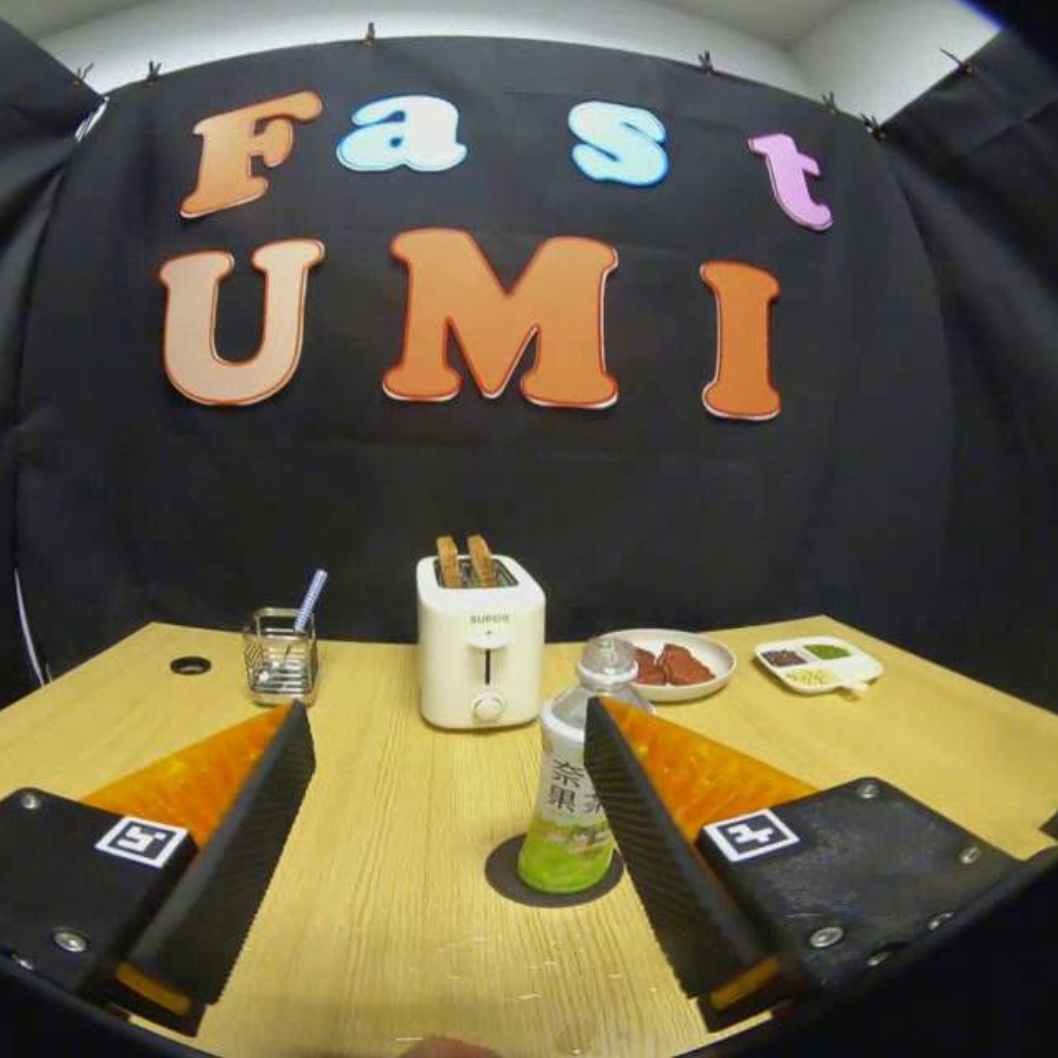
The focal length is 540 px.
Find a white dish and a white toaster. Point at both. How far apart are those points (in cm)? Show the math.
White dish: pixel (727, 665), depth ≈ 50.6 cm
White toaster: pixel (483, 621), depth ≈ 46.6 cm
Offset across the image ≈ 28.6 cm
Depth offset = 50.6 - 46.6 = 4.0 cm
Distance = √(offset across the image² + depth offset²) = √(28.6² + 4.0²) = 28.9 cm
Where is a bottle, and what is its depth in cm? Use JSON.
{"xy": [564, 856], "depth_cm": 21.0}
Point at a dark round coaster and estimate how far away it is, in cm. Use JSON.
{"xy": [498, 869], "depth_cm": 24.3}
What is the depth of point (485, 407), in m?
0.74
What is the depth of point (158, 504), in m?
0.76
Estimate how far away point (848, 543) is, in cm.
78.7
